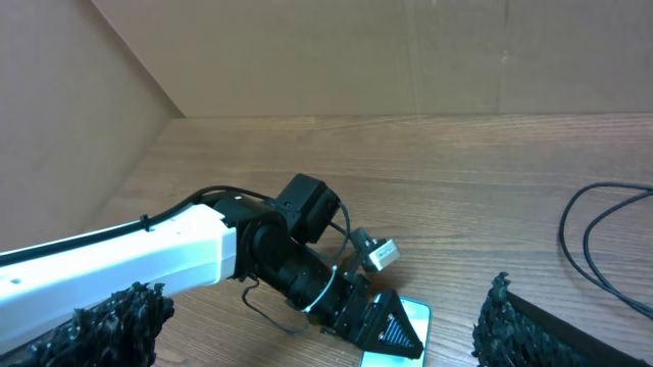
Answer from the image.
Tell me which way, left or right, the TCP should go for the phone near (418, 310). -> It's right for the phone near (418, 310).
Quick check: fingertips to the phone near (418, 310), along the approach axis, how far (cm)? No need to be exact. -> Estimated 26 centimeters.
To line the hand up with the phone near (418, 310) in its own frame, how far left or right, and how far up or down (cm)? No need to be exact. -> The gripper should go 12 centimeters to the right and 27 centimeters down.
